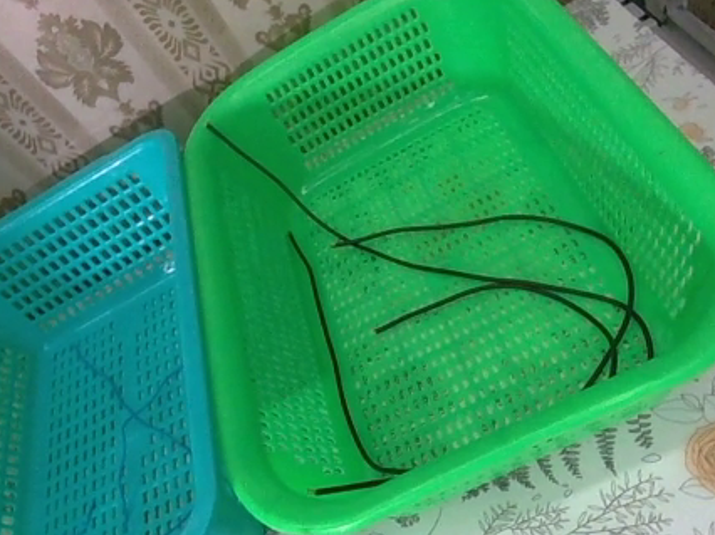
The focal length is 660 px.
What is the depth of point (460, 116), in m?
0.52
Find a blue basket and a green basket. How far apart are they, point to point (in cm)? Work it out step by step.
Blue basket: pixel (42, 455), depth ≈ 52.3 cm
Green basket: pixel (457, 99), depth ≈ 52.2 cm
Gap across the image ≈ 43.8 cm
Depth gap = 52.3 - 52.2 = 0.1 cm
Total distance = √(gap across the image² + depth gap²) = √(43.8² + 0.1²) = 43.8 cm
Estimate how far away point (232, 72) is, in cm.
52.3
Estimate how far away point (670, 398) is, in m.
0.35
